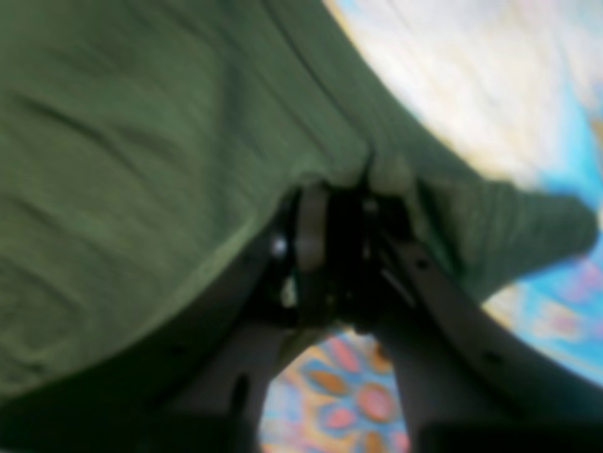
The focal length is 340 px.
Q1. I'm checking: the point at (462, 302) further than 100 mm from the camera? Format: JSON
A1. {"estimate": false}

Q2. Depth to the point at (319, 24), please. In mm, please. No need to be exact. Format: JSON
A2. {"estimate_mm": 122}

Q3. At what distance from the camera does the point at (264, 258) appear, in mm? No need to be exact. Format: JSON
A3. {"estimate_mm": 86}

Q4. From where the camera is, is the point at (429, 41) the more distant one compared to the point at (452, 329)? Format: JSON
A4. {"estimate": true}

